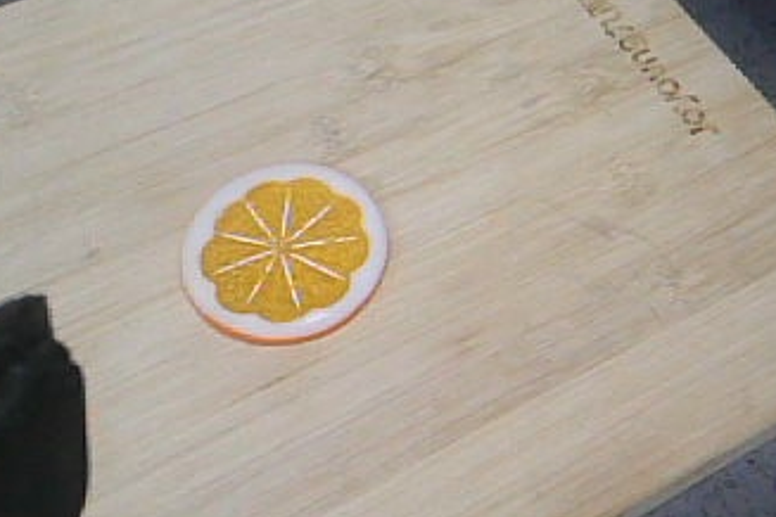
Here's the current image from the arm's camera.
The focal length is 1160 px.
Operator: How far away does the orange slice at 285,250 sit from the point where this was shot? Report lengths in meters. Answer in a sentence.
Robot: The camera is separated from the orange slice at 285,250 by 0.33 meters.
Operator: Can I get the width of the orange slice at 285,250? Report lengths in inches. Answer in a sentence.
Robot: The orange slice at 285,250 is roughly 2 inches across.
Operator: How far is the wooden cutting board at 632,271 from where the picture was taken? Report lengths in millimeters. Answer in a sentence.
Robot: Measured from the camera, the wooden cutting board at 632,271 is 329 millimeters away.
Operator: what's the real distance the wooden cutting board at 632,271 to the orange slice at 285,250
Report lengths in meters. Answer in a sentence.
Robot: The wooden cutting board at 632,271 and the orange slice at 285,250 are 0.10 meters apart.
